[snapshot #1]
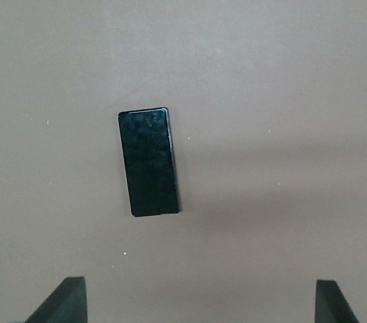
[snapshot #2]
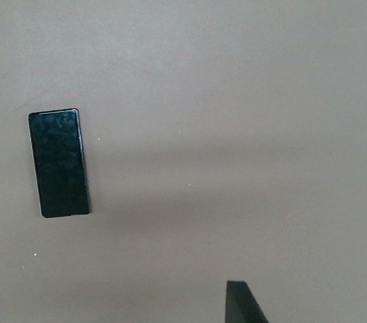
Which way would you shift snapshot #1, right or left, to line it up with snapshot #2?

Left

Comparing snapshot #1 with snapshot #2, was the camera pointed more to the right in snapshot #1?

No

